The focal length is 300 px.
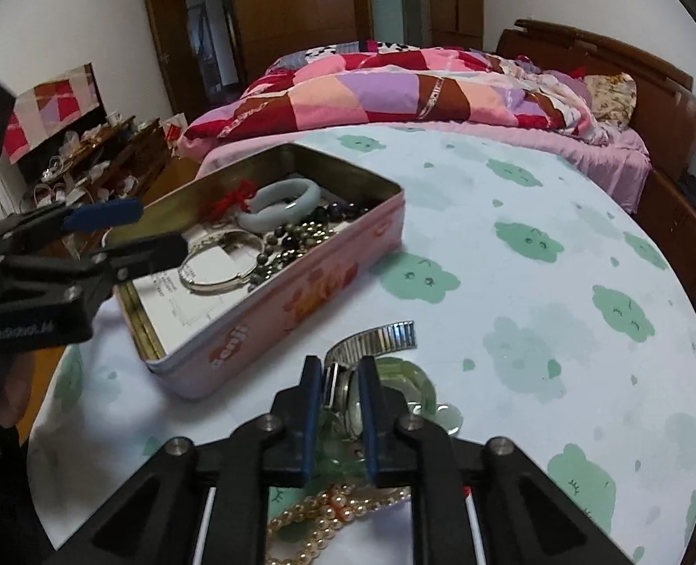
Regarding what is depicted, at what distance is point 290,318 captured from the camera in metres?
0.170

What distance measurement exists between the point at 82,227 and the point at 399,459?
0.693 ft

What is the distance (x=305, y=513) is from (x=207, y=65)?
465.4cm

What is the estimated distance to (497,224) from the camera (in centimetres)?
23.5

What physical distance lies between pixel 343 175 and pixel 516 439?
22.9 cm

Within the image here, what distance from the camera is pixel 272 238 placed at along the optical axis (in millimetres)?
210

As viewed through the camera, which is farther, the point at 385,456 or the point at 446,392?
the point at 446,392

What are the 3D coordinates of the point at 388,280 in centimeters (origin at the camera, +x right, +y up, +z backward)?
(2.7, 0.2, -20.3)

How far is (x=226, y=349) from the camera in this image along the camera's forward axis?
141mm

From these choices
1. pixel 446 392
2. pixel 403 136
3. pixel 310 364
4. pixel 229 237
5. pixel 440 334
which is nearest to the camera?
pixel 310 364

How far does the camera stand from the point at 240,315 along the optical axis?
0.452 feet

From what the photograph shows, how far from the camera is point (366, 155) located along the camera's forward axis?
1.063ft

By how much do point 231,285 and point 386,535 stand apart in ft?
0.597

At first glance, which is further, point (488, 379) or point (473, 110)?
point (473, 110)

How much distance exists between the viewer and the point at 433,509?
0.047m

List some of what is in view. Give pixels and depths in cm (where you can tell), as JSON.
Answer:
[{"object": "green bangle", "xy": [414, 384]}, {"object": "cluttered shelf", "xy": [87, 152]}, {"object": "silver wristwatch", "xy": [375, 340]}, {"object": "pink tin box", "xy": [306, 294], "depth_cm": 17.0}, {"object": "pearl necklace", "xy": [316, 523]}]

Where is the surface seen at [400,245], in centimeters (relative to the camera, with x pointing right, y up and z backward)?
(4.0, 2.8, -22.6)

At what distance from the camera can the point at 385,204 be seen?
7.31 inches
